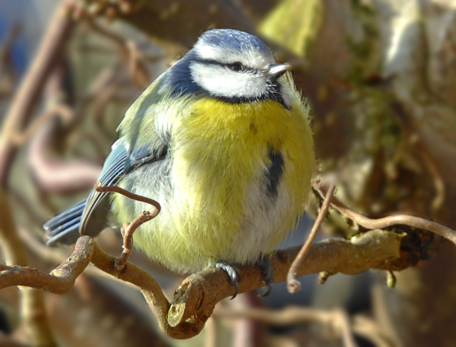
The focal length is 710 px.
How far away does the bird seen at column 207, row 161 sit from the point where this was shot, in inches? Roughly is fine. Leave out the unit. 9
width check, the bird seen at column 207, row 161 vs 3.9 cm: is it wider yes
